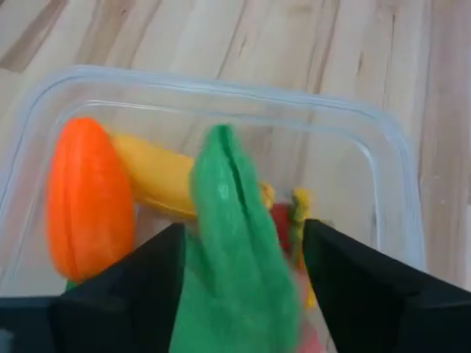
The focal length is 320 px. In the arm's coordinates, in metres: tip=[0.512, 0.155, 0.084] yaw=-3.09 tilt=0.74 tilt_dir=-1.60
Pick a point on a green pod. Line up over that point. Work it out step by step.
Green pod: pixel (234, 226)
Spot straight below the gripper: (238, 240)
Offset right in the image ~ -0.002 m
Offset up in the image ~ 0.005 m
Image right, in the arm's axes = (cos(yaw), sin(yaw)) = (cos(-3.09), sin(-3.09)) = (-0.999, -0.052)
Image up, in the arm's axes = (-sin(yaw), cos(yaw)) = (0.052, -0.999)
Move = offset right * image right + offset up * image up = -0.002 * (-0.999, -0.052) + 0.005 * (0.052, -0.999) = (0.002, -0.005) m
New position = tip + move = (0.512, 0.155) + (0.002, -0.005) = (0.514, 0.150) m
Length of the move = sqrt(0.002**2 + (-0.005)**2) = 0.005 m
Already lined up (within 0.02 m)? 0.005 < 0.02, so yes
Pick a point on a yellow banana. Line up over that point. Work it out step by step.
Yellow banana: pixel (153, 176)
Spot straight below the gripper: (238, 240)
Offset right in the image ~ -0.037 m
Offset up in the image ~ 0.036 m
Image right, in the arm's axes = (cos(yaw), sin(yaw)) = (cos(-3.09), sin(-3.09)) = (-0.999, -0.052)
Image up, in the arm's axes = (-sin(yaw), cos(yaw)) = (0.052, -0.999)
Move = offset right * image right + offset up * image up = -0.037 * (-0.999, -0.052) + 0.036 * (0.052, -0.999) = (0.039, -0.034) m
New position = tip + move = (0.512, 0.155) + (0.039, -0.034) = (0.551, 0.121) m
Length of the move = sqrt(0.039**2 + (-0.034)**2) = 0.052 m
Already lined up (within 0.02 m)? 0.052 >= 0.02, so no
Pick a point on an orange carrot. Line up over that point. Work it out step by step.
Orange carrot: pixel (87, 200)
Spot straight below the gripper: (238, 240)
Offset right in the image ~ -0.060 m
Offset up in the image ~ 0.017 m
Image right, in the arm's axes = (cos(yaw), sin(yaw)) = (cos(-3.09), sin(-3.09)) = (-0.999, -0.052)
Image up, in the arm's axes = (-sin(yaw), cos(yaw)) = (0.052, -0.999)
Move = offset right * image right + offset up * image up = -0.060 * (-0.999, -0.052) + 0.017 * (0.052, -0.999) = (0.061, -0.014) m
New position = tip + move = (0.512, 0.155) + (0.061, -0.014) = (0.573, 0.141) m
Length of the move = sqrt(0.061**2 + (-0.014)**2) = 0.063 m
Already lined up (within 0.02 m)? 0.063 >= 0.02, so no
